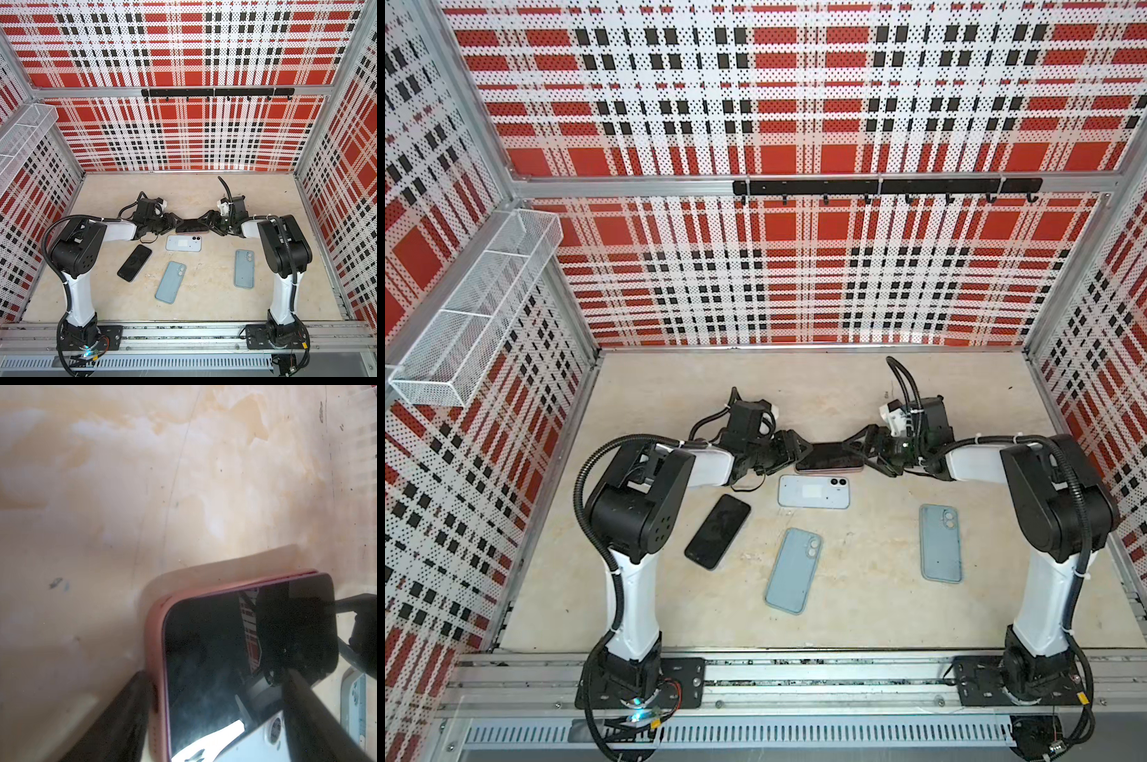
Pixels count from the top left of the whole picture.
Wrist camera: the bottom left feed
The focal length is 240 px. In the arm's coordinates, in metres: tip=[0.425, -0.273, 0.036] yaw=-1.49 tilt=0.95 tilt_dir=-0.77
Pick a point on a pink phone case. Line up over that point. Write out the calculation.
Pink phone case: at (156, 634)
Going straight down, the gripper lands at: (194, 678)
Error right in the picture ~ -0.017 m
Error up in the picture ~ 0.019 m
Picture right, in the arm's axes = (cos(yaw), sin(yaw)) = (cos(-1.49), sin(-1.49)) = (0.081, -0.997)
Picture up, in the arm's axes = (-sin(yaw), cos(yaw)) = (0.997, 0.081)
Move = error right * picture right + error up * picture up = -0.017 * (0.081, -0.997) + 0.019 * (0.997, 0.081) = (0.018, 0.018) m
Target = tip + move = (0.425, -0.273) + (0.018, 0.018) = (0.443, -0.255) m
Length of the move = sqrt(0.018**2 + 0.018**2) = 0.025 m
Lined up already (within 0.02 m)? 0.025 >= 0.02, so no
